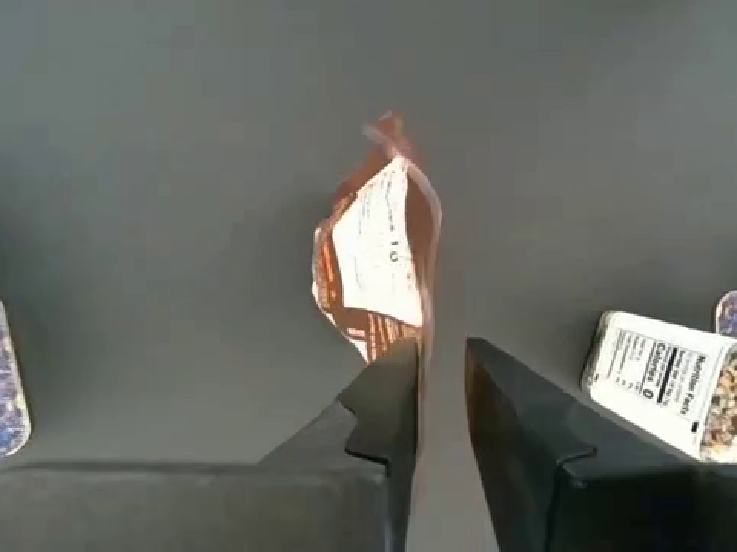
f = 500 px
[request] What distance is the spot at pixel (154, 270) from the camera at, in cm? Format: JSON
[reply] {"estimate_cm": 19.8}
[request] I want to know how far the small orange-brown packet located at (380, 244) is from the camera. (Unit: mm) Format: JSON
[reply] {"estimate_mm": 119}
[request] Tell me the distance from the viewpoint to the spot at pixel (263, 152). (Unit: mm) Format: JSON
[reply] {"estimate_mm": 199}
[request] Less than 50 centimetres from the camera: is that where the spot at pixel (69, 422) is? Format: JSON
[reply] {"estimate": true}
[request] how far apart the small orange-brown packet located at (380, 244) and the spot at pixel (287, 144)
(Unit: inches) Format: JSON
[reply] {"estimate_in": 3.9}
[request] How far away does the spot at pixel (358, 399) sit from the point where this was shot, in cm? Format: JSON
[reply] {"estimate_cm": 7.5}
